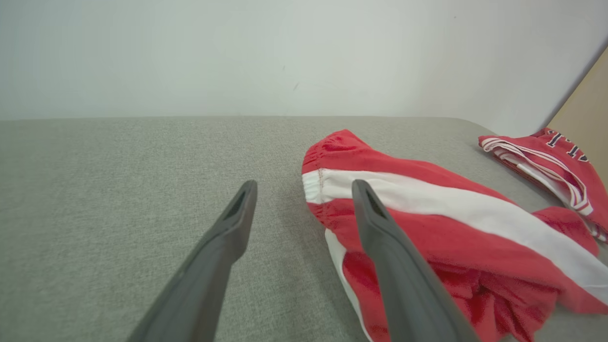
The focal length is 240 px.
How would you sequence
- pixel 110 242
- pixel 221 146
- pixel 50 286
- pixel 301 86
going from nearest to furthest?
pixel 50 286 → pixel 110 242 → pixel 221 146 → pixel 301 86

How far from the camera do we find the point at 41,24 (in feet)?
0.943

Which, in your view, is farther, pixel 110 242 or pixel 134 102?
pixel 134 102

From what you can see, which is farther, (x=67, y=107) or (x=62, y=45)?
(x=67, y=107)

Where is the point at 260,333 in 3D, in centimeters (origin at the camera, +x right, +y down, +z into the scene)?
(-2.3, 8.5, 12.5)

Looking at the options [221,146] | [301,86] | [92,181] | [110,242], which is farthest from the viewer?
[301,86]

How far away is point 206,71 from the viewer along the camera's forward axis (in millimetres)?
412

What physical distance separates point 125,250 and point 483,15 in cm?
81.9

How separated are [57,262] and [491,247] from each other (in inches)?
9.10

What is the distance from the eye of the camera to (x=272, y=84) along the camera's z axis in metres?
0.476

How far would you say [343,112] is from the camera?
59.0 centimetres

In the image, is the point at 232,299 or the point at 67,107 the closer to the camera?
the point at 232,299

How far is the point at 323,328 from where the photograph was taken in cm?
13.2

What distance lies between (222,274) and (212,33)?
422 mm

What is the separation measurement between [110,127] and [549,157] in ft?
1.738

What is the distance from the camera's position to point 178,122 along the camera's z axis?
0.943ft

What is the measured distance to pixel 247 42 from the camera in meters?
0.412

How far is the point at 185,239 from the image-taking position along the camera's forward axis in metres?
0.153

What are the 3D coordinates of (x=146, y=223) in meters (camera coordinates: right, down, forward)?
(-0.104, 0.035, 0.156)

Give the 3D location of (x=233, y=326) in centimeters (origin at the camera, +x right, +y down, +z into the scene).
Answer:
(-3.7, 8.1, 12.5)

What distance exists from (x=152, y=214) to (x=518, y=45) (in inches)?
38.05

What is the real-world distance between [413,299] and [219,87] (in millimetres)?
460

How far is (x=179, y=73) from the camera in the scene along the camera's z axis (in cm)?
39.6
